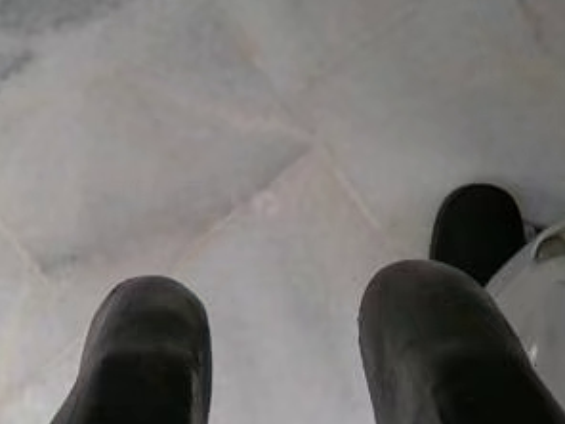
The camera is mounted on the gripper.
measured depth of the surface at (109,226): 0.633 m
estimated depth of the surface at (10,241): 0.640 m
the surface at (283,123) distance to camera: 0.622 m
